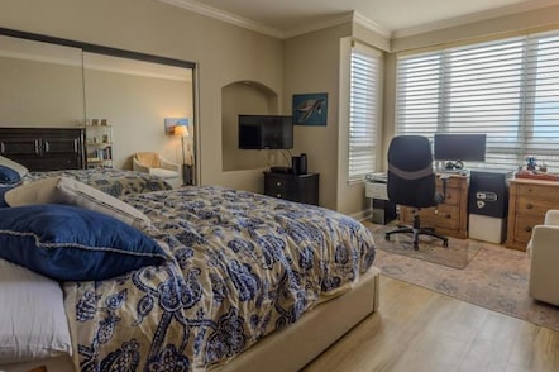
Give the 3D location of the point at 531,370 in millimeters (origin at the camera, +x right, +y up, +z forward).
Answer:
(1353, -970, 1801)

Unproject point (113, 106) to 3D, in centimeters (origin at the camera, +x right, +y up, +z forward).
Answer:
(-159, 77, 303)

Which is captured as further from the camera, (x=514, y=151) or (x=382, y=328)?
(x=514, y=151)

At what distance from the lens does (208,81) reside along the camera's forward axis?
12.1 feet

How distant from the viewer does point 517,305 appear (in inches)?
95.0

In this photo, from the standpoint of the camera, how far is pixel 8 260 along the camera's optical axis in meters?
1.07

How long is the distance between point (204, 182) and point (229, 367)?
8.51 feet

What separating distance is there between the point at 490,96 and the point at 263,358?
13.1 feet

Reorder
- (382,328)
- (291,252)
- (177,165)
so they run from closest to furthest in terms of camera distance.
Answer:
(291,252)
(382,328)
(177,165)

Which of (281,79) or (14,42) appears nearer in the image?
(14,42)

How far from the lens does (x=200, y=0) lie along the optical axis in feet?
11.0

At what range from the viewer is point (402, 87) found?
14.9ft

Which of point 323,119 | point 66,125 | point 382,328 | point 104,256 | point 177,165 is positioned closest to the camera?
point 104,256

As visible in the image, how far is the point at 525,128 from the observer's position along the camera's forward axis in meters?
3.66

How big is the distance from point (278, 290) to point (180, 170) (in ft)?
7.67

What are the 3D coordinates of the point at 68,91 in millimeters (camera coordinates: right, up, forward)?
(-1835, 836, 2765)

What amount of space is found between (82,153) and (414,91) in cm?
413

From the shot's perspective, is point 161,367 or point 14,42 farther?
point 14,42

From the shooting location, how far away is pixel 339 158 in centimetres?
408

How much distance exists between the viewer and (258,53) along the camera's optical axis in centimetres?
419

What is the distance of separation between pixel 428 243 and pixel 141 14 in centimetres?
391

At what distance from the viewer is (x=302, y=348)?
177 centimetres

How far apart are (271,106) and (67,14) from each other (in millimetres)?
2663
